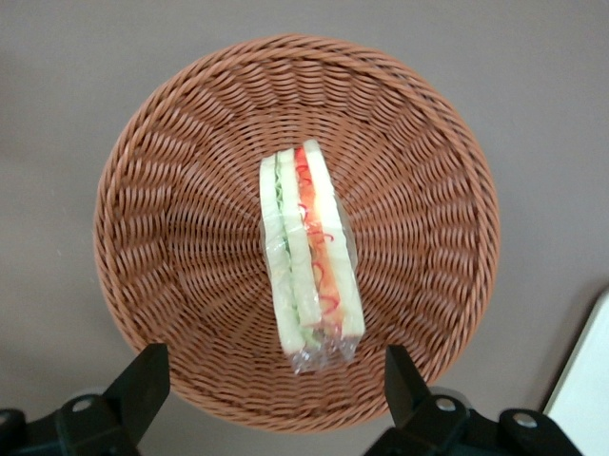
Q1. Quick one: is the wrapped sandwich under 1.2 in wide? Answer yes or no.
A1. no

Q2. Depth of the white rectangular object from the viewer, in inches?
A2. The white rectangular object sits 13.5 in from the camera.

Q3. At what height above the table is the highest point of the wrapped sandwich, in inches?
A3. The top of the wrapped sandwich is 5.2 in above the table.

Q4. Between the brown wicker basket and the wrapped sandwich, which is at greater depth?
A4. Depth comparison of the brown wicker basket and the wrapped sandwich: the farther is the brown wicker basket.

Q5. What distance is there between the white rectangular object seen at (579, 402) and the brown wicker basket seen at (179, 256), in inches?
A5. The Euclidean distance from the white rectangular object seen at (579, 402) to the brown wicker basket seen at (179, 256) measures 15.3 in.

